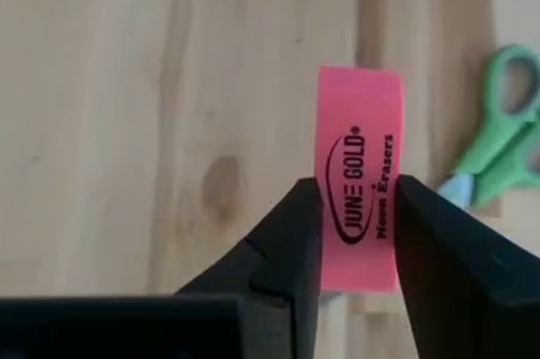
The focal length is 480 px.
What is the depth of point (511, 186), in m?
0.27
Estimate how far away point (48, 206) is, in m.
0.21
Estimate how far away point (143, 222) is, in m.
0.21
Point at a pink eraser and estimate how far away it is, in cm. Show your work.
Location: (359, 113)
Edge pixels: (352, 291), (362, 68)
Apparent size = √((362 - 352)² + (291 - 68)²) = 223 px
True size ≈ 4.8 cm
Distance = focal length · true size / apparent size = 480 · 4.8 / 223 = 10.3 cm
